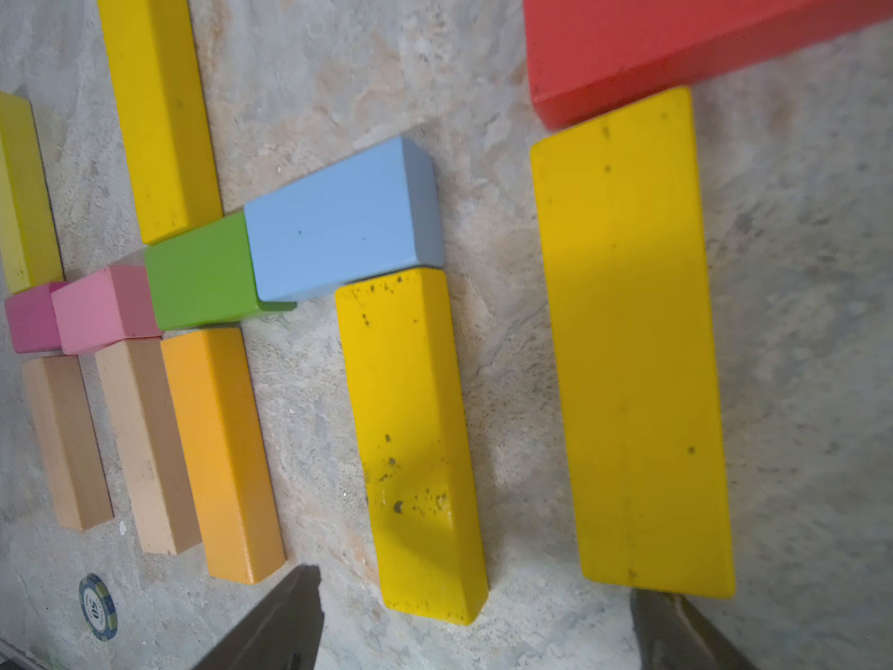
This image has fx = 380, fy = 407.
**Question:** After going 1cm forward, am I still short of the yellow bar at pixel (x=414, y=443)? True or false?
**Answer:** True

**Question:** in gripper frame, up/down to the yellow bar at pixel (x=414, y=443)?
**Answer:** Up 2.3cm

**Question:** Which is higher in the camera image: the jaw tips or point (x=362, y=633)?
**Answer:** The jaw tips

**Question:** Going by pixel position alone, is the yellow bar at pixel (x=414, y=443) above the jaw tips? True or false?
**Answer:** True

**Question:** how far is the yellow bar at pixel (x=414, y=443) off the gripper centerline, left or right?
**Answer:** Left 1.6cm

